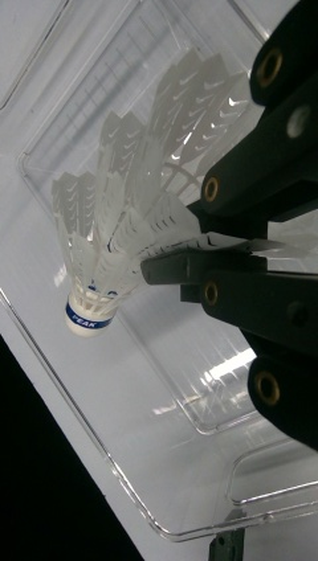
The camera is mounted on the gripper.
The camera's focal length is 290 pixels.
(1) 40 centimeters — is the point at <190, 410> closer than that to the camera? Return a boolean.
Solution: True
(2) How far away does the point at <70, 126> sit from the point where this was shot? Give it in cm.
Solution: Its depth is about 20 centimeters.
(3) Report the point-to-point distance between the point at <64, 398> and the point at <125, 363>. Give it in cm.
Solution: Somewhere around 8 centimeters.
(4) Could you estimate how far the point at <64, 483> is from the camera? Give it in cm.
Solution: Its depth is about 28 centimeters.
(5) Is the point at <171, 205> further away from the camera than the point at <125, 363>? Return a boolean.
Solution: False
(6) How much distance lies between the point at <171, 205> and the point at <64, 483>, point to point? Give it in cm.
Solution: It comes to 31 centimeters.
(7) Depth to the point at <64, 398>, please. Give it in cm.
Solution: Around 26 centimeters.
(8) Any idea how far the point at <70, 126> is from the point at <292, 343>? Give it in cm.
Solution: My estimate is 21 centimeters.
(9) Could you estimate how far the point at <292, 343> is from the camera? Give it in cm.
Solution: The depth is 5 centimeters.
